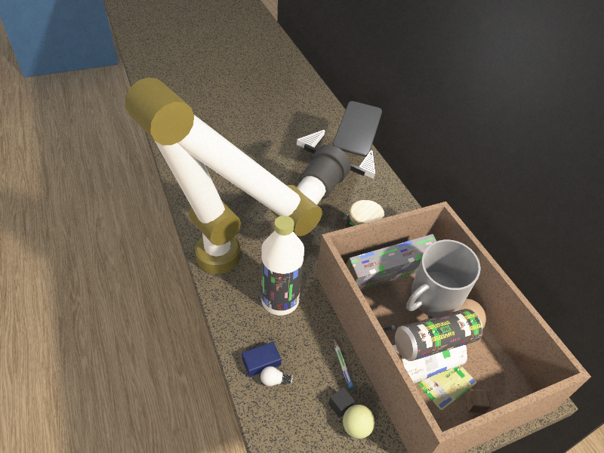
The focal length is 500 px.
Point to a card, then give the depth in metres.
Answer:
(447, 386), 0.821 metres

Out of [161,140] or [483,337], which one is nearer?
[161,140]

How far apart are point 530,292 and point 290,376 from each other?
624 millimetres

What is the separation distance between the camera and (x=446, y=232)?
3.137 ft

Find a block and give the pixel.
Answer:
(340, 402)

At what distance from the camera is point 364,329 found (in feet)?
2.606

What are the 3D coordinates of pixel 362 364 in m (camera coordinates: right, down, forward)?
(0.103, 0.232, 0.839)

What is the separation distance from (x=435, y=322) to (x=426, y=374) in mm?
94

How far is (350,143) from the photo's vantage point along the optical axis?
1.023 metres

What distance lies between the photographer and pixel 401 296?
3.078 ft

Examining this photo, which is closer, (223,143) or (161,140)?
(161,140)

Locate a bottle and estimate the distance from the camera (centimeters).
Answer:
(281, 268), 79.6 centimeters

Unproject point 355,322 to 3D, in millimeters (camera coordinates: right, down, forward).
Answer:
(88, 160, 825)

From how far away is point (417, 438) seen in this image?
0.705 meters

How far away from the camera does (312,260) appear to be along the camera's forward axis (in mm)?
988

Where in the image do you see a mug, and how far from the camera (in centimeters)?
(447, 272), 87.8 centimeters

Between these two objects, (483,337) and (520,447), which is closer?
(483,337)

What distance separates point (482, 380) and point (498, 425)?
12.4 centimetres

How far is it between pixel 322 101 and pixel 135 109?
0.786m

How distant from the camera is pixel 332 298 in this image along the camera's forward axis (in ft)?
2.965

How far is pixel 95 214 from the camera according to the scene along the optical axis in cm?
194.2
